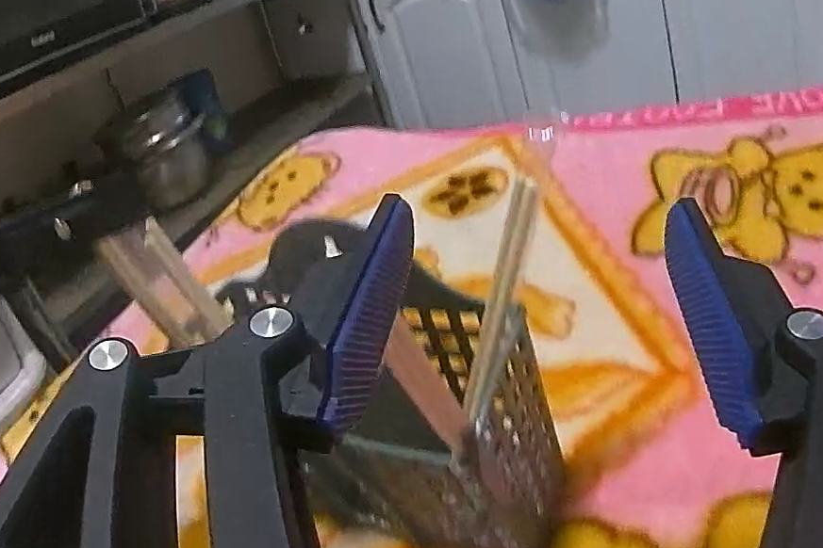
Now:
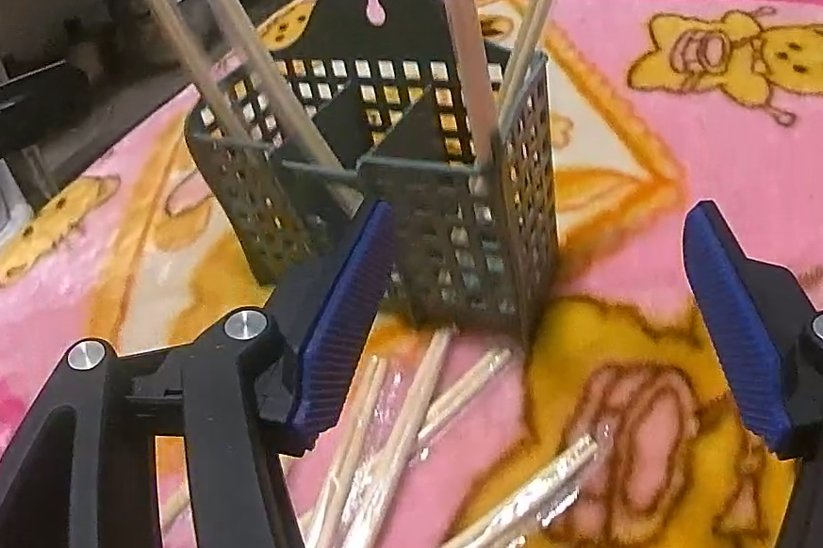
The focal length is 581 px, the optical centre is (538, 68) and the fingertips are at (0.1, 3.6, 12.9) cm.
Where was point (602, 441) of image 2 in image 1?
out of view
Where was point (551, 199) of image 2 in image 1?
[549, 429]
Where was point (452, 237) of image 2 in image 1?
[450, 470]
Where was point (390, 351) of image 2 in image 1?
out of view
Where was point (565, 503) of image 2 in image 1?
out of view
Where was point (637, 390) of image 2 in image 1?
out of view
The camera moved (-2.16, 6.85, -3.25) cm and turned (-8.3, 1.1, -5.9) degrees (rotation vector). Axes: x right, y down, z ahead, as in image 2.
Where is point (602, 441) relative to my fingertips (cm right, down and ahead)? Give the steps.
In image 1: out of view, so can't triangulate
Depth ~ 20.6 cm
Right of the camera ~ 2.7 cm
Down from the camera ~ 15.7 cm
From the fingertips = (right, down, depth) - fingertips = (2.7, 15.7, 20.6) - (0.1, 3.6, 12.9) = (2.6, 12.1, 7.7) cm
Between the fingers? no
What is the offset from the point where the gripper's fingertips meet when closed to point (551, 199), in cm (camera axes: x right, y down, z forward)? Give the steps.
In image 1: (549, 429)
Lens distortion: too large to triangulate
Depth ~ 29.0 cm
Right of the camera ~ 0.6 cm
Down from the camera ~ 6.7 cm
From the fingertips = (right, down, depth) - fingertips = (0.6, 6.7, 29.0) - (0.1, 3.6, 12.9) = (0.5, 3.1, 16.1) cm
Between the fingers? no
